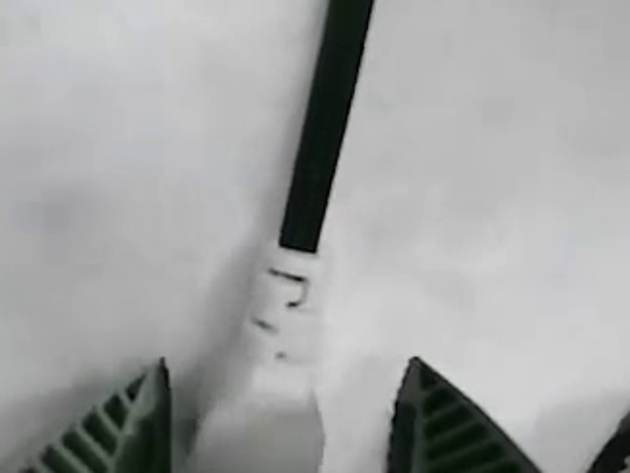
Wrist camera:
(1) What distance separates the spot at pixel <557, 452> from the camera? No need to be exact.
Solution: 20 cm
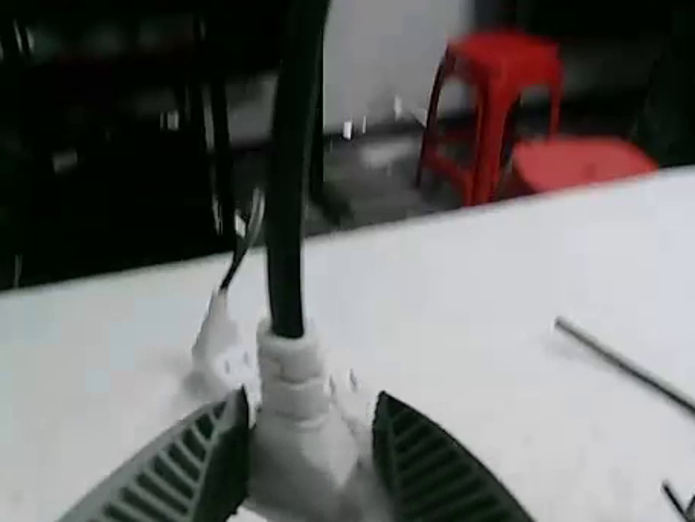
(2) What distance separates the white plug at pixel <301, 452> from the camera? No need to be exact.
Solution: 12 cm
